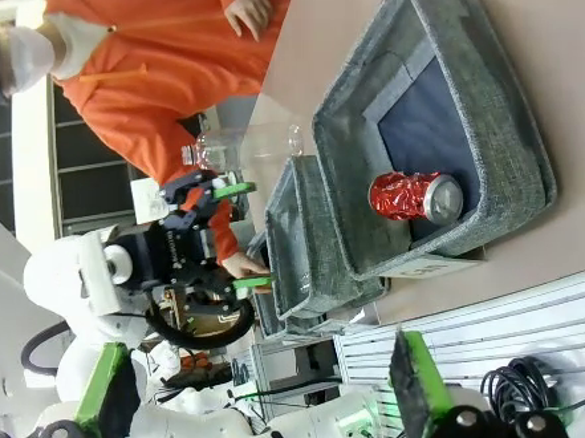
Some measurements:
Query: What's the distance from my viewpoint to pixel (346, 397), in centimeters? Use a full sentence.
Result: Along the camera's viewing axis, pixel (346, 397) is 113.6 centimeters out.
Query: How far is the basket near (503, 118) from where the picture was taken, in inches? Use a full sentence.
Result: The range from the camera to the basket near (503, 118) is 14.2 inches.
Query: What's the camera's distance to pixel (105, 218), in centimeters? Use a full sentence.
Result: Measured from the camera, pixel (105, 218) is 609.4 centimeters away.
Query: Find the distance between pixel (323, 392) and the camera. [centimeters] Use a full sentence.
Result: The range from the camera to pixel (323, 392) is 256.3 centimeters.
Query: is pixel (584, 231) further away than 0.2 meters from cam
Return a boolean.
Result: true
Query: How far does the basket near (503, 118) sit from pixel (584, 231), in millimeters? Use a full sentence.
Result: The actual distance between pixel (584, 231) and the basket near (503, 118) is close to 112 millimeters.
